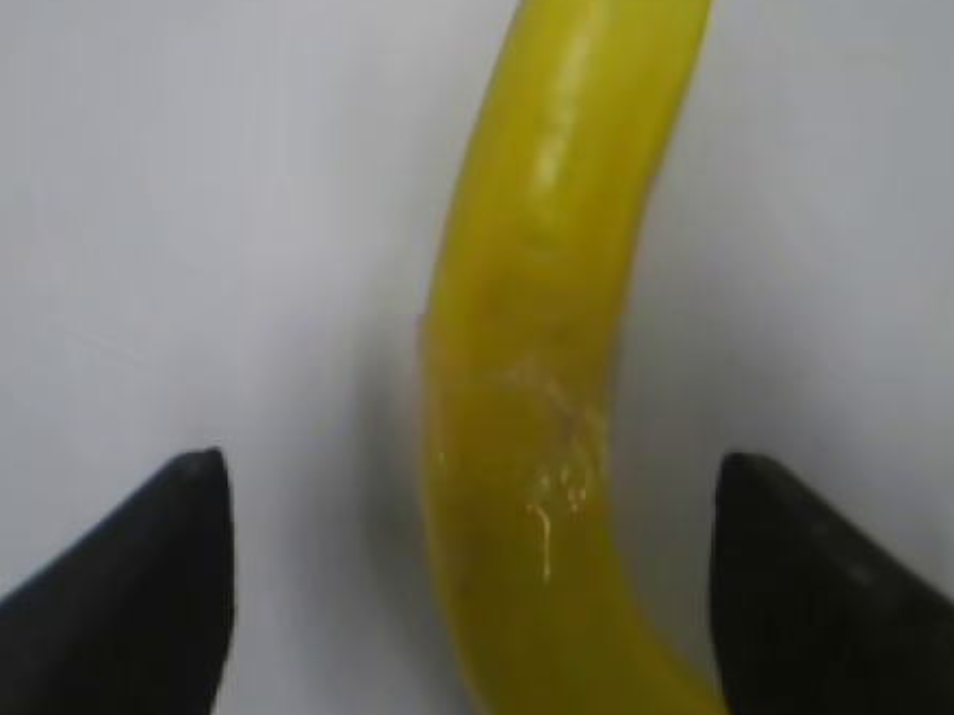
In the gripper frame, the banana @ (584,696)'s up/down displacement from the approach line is 4 cm down.
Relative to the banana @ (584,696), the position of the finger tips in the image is higher.
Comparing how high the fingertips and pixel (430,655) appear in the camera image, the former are higher.
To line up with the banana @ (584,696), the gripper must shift right.
